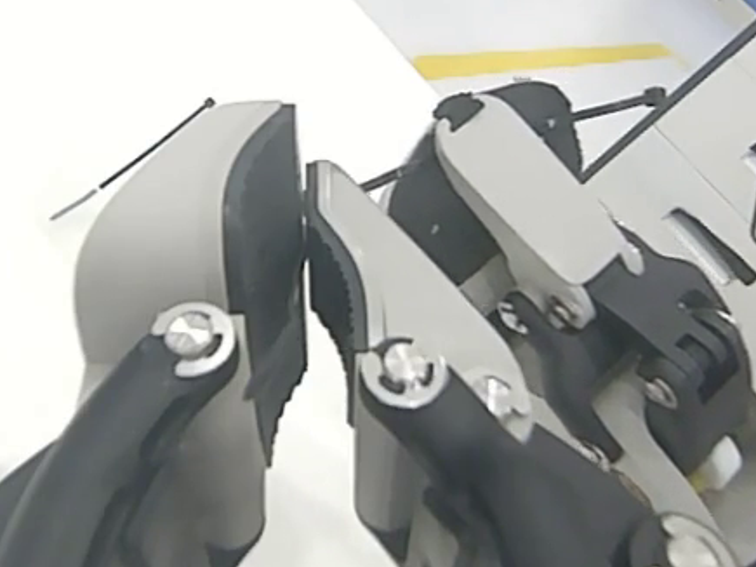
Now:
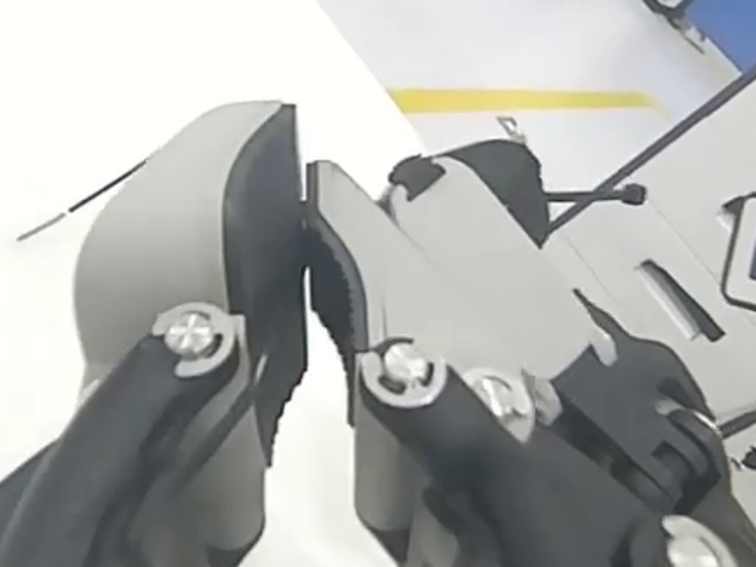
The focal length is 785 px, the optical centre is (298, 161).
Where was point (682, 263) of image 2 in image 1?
[711, 209]
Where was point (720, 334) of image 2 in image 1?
[754, 277]
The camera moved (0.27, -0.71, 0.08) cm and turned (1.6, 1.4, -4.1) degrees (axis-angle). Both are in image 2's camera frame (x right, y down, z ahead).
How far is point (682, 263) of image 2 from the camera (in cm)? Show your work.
Match in image 1: (711, 209)
Lens distortion: small
With the camera's turn undone = (711, 209) rotated by (-1.6, -1.4, 4.1) degrees = (683, 259)
Disparity in y = 259 - 263 = -4 px, too small to triangulate
Estimated depth ≈ 87.2 cm
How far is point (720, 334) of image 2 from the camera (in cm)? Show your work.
Match in image 1: (754, 277)
Lens distortion: small
With the camera's turn undone = (754, 277) rotated by (-1.6, -1.4, 4.1) degrees = (721, 329)
Disparity in y = 329 - 334 = -5 px, too small to triangulate
Estimated depth ≈ 85.3 cm
